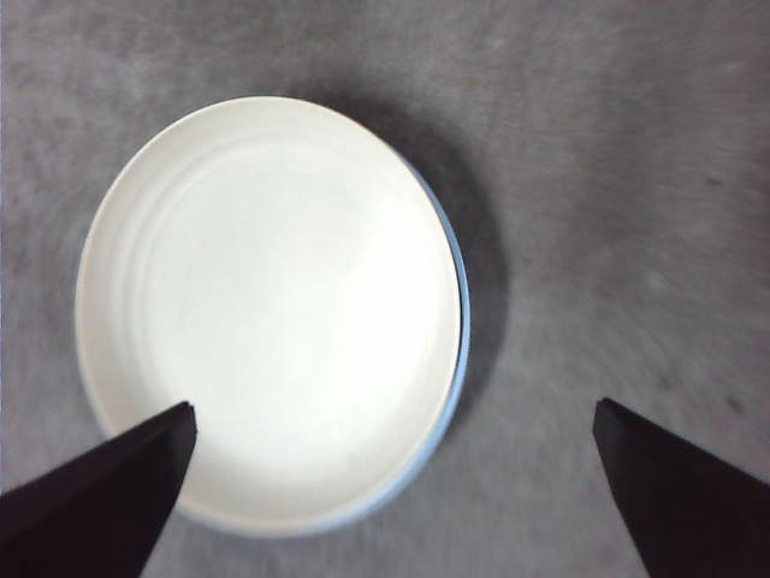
[request] What's the distance between the gripper's fingertips and the white plate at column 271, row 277?
1) 0.166 m 2) 0.283 m
[reply] 1)
